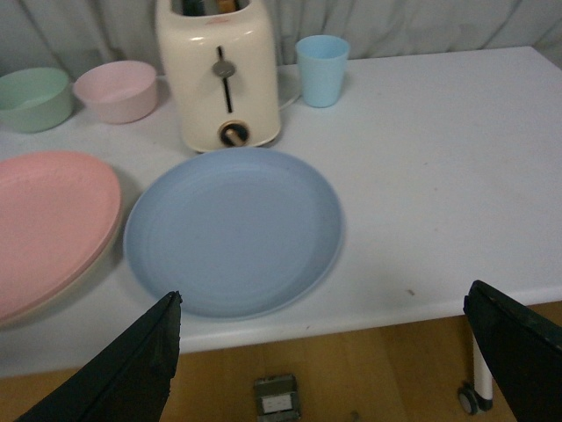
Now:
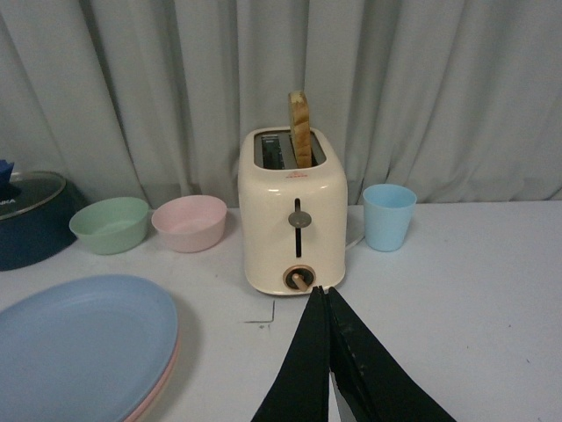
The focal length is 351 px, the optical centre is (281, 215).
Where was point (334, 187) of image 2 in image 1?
[258, 33]
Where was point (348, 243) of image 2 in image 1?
[284, 101]
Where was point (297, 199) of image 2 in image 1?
[219, 46]
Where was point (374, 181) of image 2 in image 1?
[309, 34]
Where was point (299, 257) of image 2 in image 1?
[231, 111]
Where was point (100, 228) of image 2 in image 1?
[19, 105]
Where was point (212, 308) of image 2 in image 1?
[153, 172]
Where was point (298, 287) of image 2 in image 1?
[234, 144]
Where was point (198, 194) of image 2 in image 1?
[122, 60]
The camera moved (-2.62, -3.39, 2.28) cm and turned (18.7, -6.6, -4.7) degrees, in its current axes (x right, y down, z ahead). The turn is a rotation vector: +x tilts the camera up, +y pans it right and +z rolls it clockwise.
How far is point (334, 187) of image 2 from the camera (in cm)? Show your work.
Same point in image 1: (258, 33)
Lens distortion: small
Corrected for the turn = (258, 33) rotated by (-18.7, 6.6, 4.7) degrees = (308, 162)
Shift in x = 308 - 334 = -26 px
Pixels from centre = 308 - 281 = 27 px
Depth = (focal length · move right - pixels from centre · move ahead) / shift = (351 · (-2.62) - 27 · 2.28) / (-26) = (-919.62 - 61.56) / (-26) = -981.18 / (-26) = 37.7 cm
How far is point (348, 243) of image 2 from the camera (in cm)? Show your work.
Same point in image 1: (284, 101)
Lens distortion: small
Corrected for the turn = (284, 101) rotated by (-18.7, 6.6, 4.7) degrees = (328, 221)
Shift in y = 221 - 243 = -22 px
Pixels from centre = 221 - 215 = 6 px
Depth = (focal length · move down - pixels from centre · move ahead) / shift = (351 · (-3.39) - 6 · 2.28) / (-22) = (-1189.89 - 13.68) / (-22) = -1203.57 / (-22) = 54.7 cm
